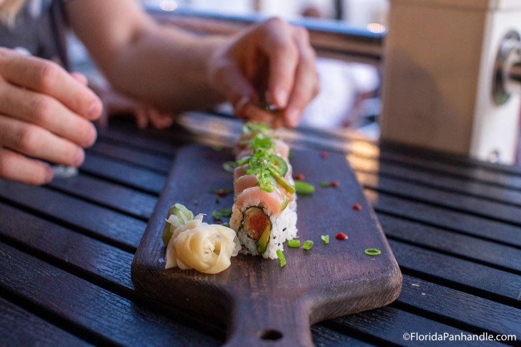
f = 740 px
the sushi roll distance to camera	53.4 centimeters.
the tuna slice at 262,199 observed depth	53.2 centimeters.
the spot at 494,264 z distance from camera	56.9 centimeters.
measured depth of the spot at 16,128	60.7 centimeters.
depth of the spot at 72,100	61.9 centimeters.
